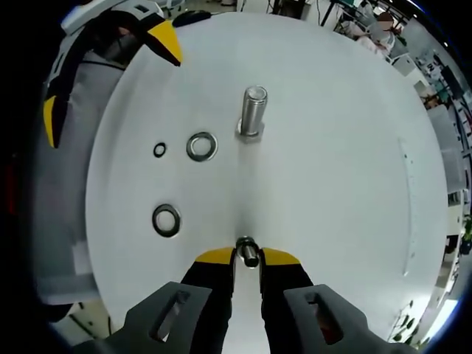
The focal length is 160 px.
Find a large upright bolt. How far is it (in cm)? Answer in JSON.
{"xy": [252, 110], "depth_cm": 11.9}
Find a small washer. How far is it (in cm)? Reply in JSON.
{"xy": [159, 150], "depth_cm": 16.3}
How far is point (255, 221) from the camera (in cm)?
15.3
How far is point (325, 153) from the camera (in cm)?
17.1
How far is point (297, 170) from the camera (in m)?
0.165
